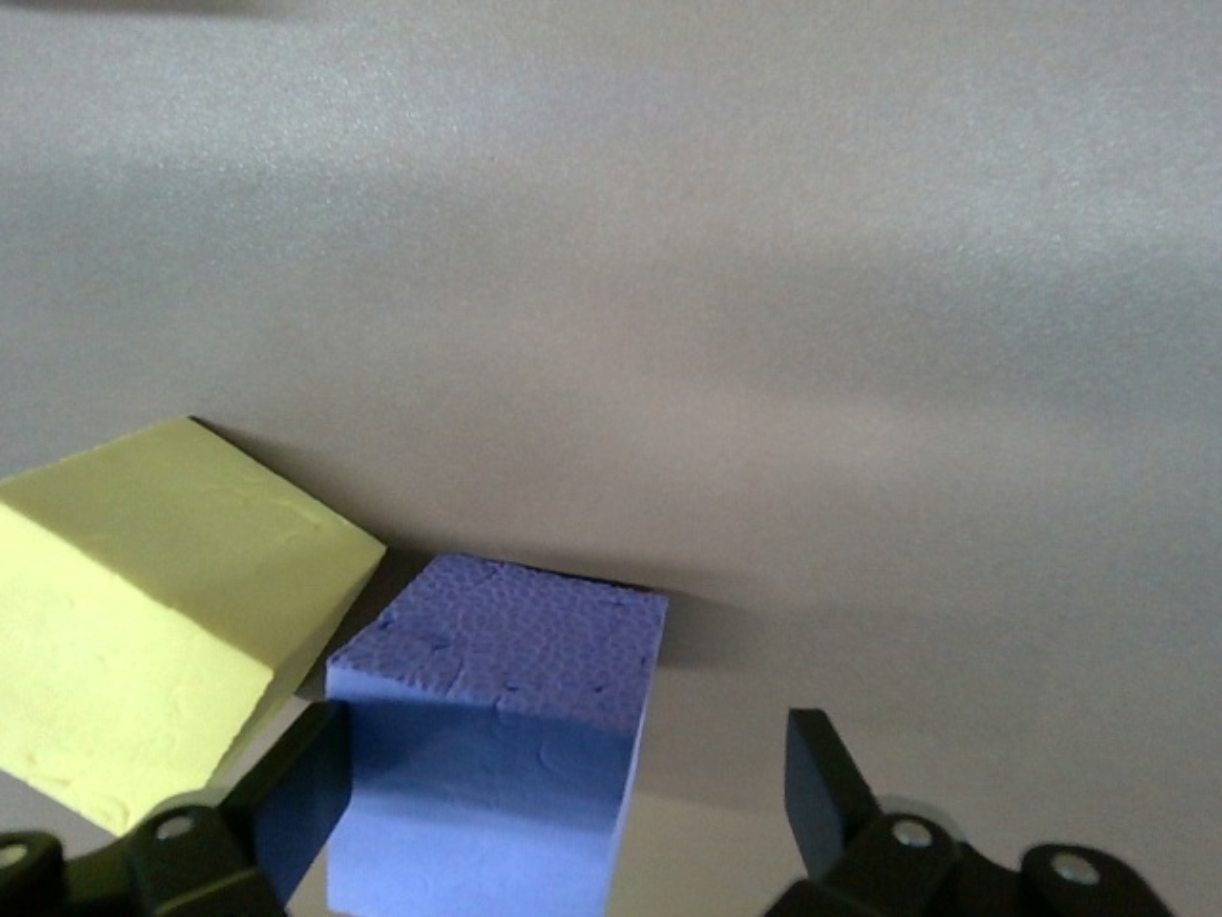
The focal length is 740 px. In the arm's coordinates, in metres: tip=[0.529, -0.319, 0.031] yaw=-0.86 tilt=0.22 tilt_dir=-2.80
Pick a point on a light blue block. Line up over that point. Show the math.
Light blue block: at (501, 734)
Where the gripper would land: (570, 746)
Gap right in the image ≈ -0.010 m
Gap up in the image ≈ 0.019 m
Image right, in the arm's axes = (cos(yaw), sin(yaw)) = (cos(-0.86), sin(-0.86)) = (0.652, -0.758)
Image up, in the arm's axes = (-sin(yaw), cos(yaw)) = (0.758, 0.652)
Move = gap right × image right + gap up × image up = -0.010 × (0.652, -0.758) + 0.019 × (0.758, 0.652) = (0.008, 0.020) m
Goal = tip + move = (0.529, -0.319) + (0.008, 0.020) = (0.537, -0.299) m
Distance to move = √(0.008² + 0.020²) = 0.022 m
Already lined up (within 0.02 m)? 0.022 ≥ 0.02, so no
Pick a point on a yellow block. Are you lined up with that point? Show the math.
Yellow block: at (163, 612)
Where the gripper would land: (570, 746)
Gap right in the image ≈ -0.074 m
Gap up in the image ≈ 0.043 m
Image right, in the arm's axes = (cos(yaw), sin(yaw)) = (cos(-0.86), sin(-0.86)) = (0.652, -0.758)
Image up, in the arm's axes = (-sin(yaw), cos(yaw)) = (0.758, 0.652)
Move = gap right × image right + gap up × image up = -0.074 × (0.652, -0.758) + 0.043 × (0.758, 0.652) = (-0.016, 0.084) m
Goal = tip + move = (0.529, -0.319) + (-0.016, 0.084) = (0.513, -0.235) m
Distance to move = √((-0.016)² + 0.084²) = 0.086 m
Lined up (within 0.02 m)? 0.086 ≥ 0.02, so no
